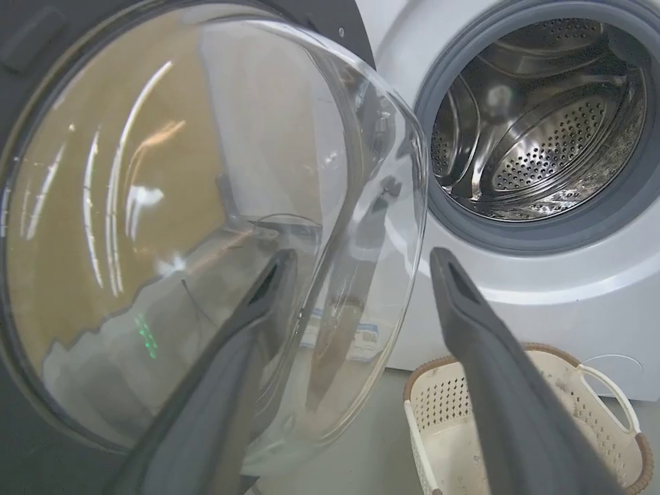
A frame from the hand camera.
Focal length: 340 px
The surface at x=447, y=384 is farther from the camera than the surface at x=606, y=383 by 4.3 inches.
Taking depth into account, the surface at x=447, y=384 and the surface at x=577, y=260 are 11.2 inches apart.
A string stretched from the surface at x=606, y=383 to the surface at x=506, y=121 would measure 22.0 inches.
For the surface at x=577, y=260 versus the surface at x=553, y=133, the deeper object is the surface at x=553, y=133.
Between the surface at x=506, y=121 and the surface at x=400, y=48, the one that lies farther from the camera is the surface at x=506, y=121.
